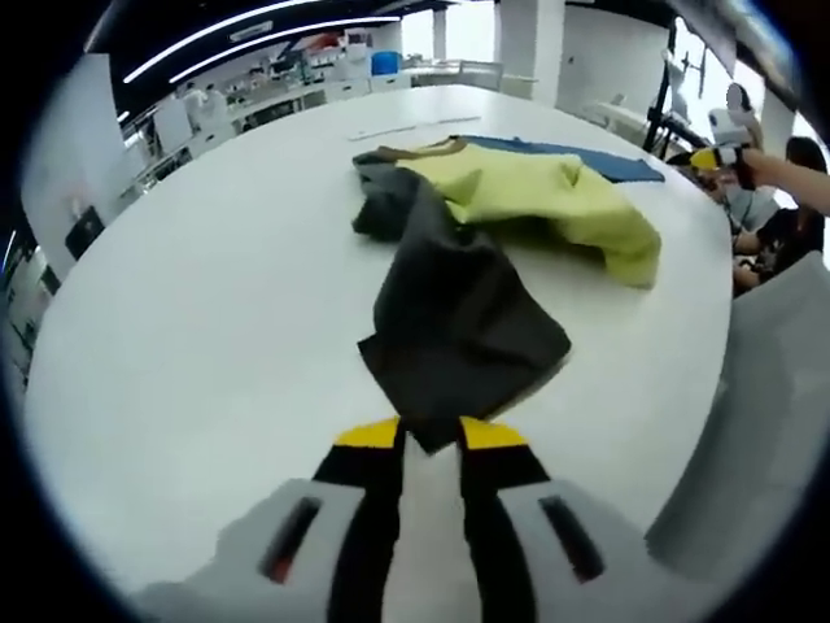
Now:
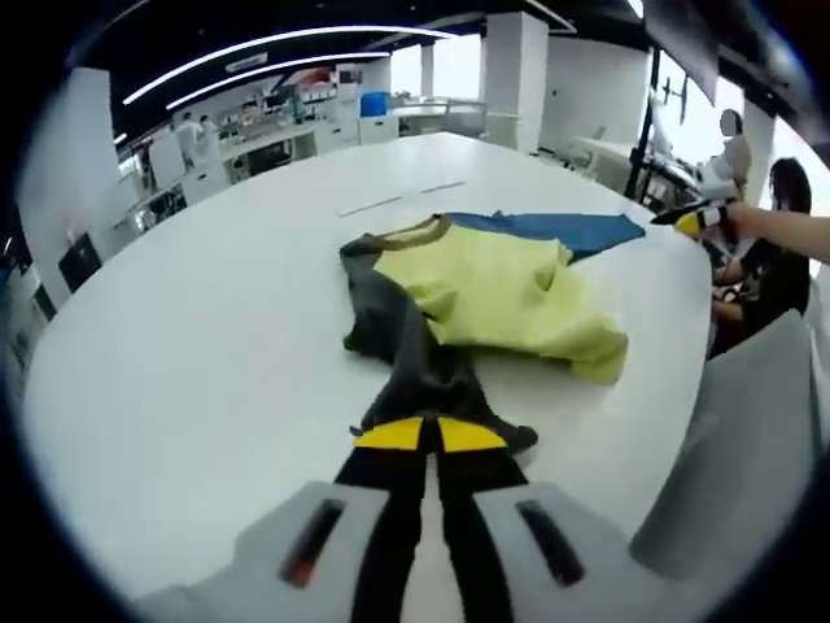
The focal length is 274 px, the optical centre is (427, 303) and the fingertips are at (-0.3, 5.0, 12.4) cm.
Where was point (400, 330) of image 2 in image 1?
[417, 203]
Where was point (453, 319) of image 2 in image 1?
[475, 200]
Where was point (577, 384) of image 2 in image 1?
[611, 284]
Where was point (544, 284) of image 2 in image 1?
[569, 176]
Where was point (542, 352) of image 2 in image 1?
[573, 235]
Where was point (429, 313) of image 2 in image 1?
[449, 197]
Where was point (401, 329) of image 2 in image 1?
[418, 202]
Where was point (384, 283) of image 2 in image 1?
[400, 173]
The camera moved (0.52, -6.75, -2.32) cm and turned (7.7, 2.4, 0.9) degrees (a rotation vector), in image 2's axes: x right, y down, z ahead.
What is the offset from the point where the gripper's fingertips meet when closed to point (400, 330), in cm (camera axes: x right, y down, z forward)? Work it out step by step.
Match in image 1: (417, 203)
Lens distortion: small
Corrected for the turn = (417, 203) rotated by (-7.7, -2.4, -0.9) degrees = (405, 243)
Parallax in y = 243 - 330 = -87 px
Pixels from centre = 243 - 303 = -60 px
Depth = (focal length * move down - pixels from centre * move ahead) / parallax = (274 * (-6.75) - (-60) * (-2.32)) / (-87) = (-1849.5 - 139.2) / (-87) = -1988.7 / (-87) = 22.9 cm
Right of the camera = (x - centre x) * depth / focal length = (400 - 427) * 22.9 / 274 = -2.3 cm
Down from the camera = (y - centre y) * depth / focal length = (330 - 303) * 22.9 / 274 = 2.3 cm
From the fingertips = (right, down, depth) - fingertips = (-2.3, 2.3, 22.9) - (-0.3, 5.0, 12.4) = (-2.0, -2.7, 10.5) cm
If I closed now, would that point be between the fingertips? no
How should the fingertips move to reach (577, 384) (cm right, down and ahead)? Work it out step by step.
Match in image 1: (611, 284)
Lens distortion: too large to triangulate
Depth: about 22.0 cm
Right of the camera: about 14.0 cm
Down from the camera: about 7.6 cm
From the fingertips = (right, down, depth) - fingertips = (14.0, 7.6, 22.0) - (-0.3, 5.0, 12.4) = (14.3, 2.6, 9.6) cm
If I closed now, would that point be between the fingertips? no
